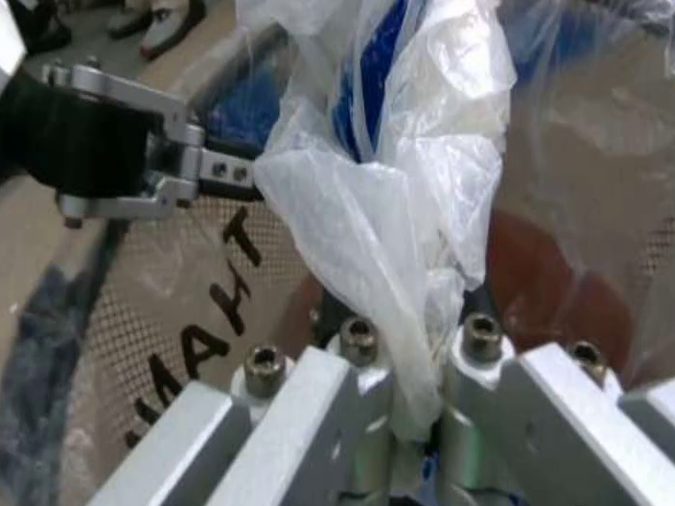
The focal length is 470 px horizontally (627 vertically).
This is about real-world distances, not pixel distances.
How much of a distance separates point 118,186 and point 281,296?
0.117 metres

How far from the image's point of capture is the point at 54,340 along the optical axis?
0.167m

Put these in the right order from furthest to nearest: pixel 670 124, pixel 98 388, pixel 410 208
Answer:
pixel 98 388 > pixel 670 124 > pixel 410 208

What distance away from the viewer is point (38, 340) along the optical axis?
0.165 metres

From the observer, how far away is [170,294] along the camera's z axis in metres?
0.210

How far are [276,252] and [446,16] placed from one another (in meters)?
0.184

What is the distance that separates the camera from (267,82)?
22.5 centimetres

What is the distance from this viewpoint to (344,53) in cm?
10.5

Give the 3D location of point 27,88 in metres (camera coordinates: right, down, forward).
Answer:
(-0.103, -0.041, 0.155)

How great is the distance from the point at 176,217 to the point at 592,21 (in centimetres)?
17.6

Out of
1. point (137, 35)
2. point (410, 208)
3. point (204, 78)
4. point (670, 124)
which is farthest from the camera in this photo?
point (137, 35)

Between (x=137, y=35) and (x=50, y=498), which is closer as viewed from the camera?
(x=50, y=498)

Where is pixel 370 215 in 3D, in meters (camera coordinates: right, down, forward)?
(0.007, -0.006, 0.094)

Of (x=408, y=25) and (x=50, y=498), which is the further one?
(x=50, y=498)

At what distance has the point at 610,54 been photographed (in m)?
0.154

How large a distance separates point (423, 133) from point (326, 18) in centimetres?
3.1

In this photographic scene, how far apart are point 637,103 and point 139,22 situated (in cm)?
170.9

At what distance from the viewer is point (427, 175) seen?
95mm

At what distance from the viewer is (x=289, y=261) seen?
10.72 inches

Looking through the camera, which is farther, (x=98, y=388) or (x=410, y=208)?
(x=98, y=388)

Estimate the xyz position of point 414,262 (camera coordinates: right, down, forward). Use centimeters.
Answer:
(1.5, 0.1, 9.3)

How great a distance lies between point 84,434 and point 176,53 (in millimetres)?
1398

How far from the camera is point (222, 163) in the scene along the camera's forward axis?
0.212 metres
